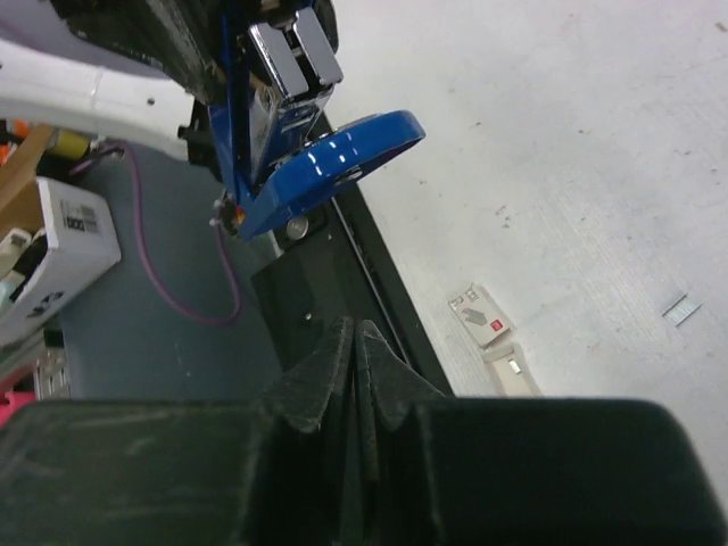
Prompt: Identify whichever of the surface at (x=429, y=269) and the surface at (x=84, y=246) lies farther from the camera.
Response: The surface at (x=84, y=246), by depth.

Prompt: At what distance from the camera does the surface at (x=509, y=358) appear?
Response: Estimated at 0.393 m.

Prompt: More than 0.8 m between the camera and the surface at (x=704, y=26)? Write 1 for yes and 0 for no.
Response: 0

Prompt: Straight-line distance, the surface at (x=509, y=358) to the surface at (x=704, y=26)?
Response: Looks like 0.329 m.

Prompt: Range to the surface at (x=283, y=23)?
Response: Somewhere near 0.102 m.

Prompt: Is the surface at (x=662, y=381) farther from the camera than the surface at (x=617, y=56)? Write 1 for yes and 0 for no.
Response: 0

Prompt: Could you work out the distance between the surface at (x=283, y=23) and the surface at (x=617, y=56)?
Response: approx 0.419 m

